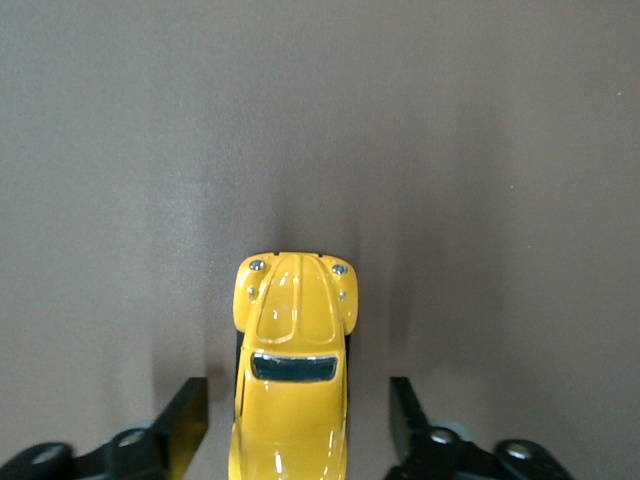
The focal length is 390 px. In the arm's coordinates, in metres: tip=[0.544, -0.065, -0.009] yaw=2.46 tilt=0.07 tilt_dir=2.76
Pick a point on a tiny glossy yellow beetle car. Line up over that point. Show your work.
Tiny glossy yellow beetle car: pixel (292, 365)
Where the gripper would land: (298, 390)
Error right in the picture: about -0.002 m
Error up in the picture: about 0.022 m
Picture right, in the arm's axes = (cos(yaw), sin(yaw)) = (cos(2.46), sin(2.46)) = (-0.777, 0.630)
Picture up, in the arm's axes = (-sin(yaw), cos(yaw)) = (-0.630, -0.777)
Move = error right * picture right + error up * picture up = -0.002 * (-0.777, 0.630) + 0.022 * (-0.630, -0.777) = (-0.012, -0.018) m
New position = tip + move = (0.544, -0.065) + (-0.012, -0.018) = (0.532, -0.083) m
Distance to move = sqrt((-0.012)^2 + (-0.018)^2) = 0.022 m
Lined up already (within 0.02 m)? 0.022 >= 0.02, so no
